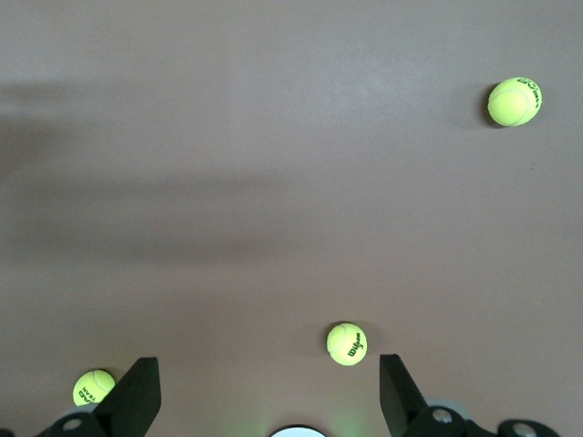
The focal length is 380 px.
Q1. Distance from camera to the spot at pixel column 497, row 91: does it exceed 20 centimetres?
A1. yes

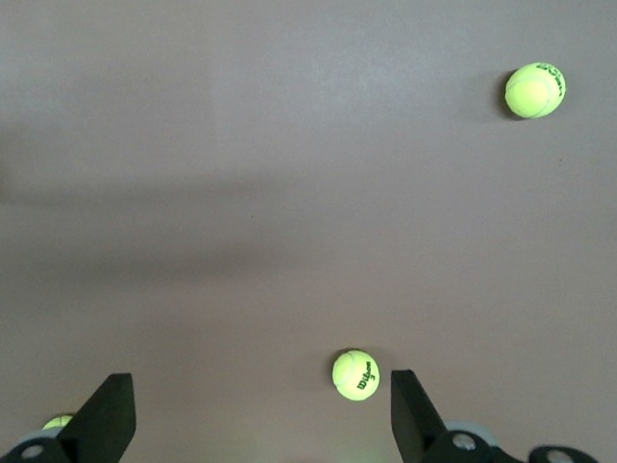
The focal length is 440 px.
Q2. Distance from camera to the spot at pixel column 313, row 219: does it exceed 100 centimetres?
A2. no

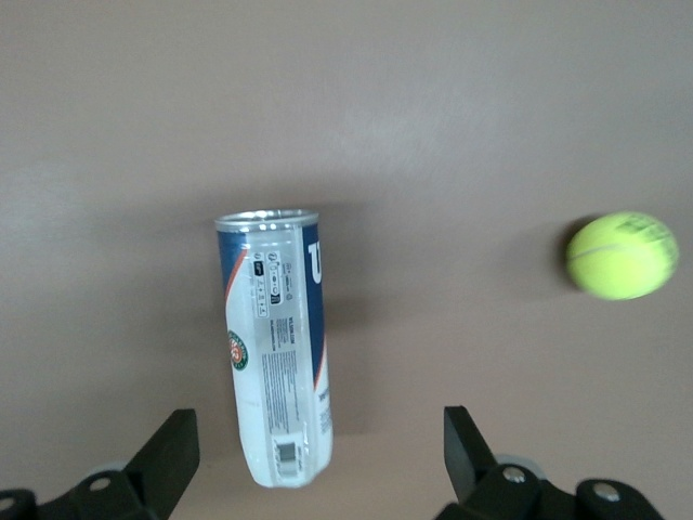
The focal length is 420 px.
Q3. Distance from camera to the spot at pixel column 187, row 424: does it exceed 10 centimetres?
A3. yes

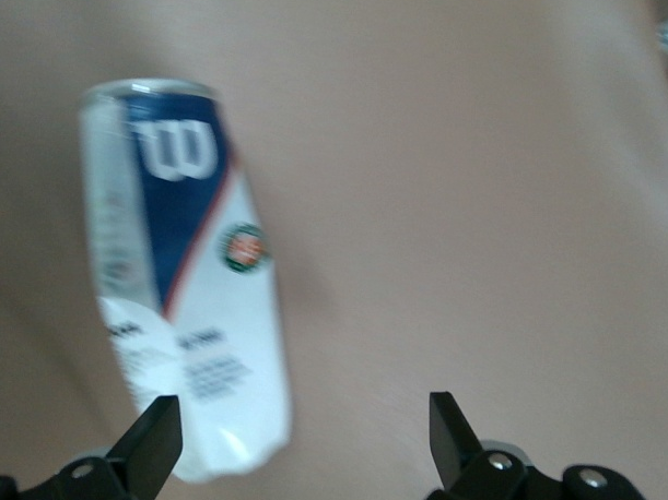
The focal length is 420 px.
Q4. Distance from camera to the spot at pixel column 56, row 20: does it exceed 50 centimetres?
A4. no

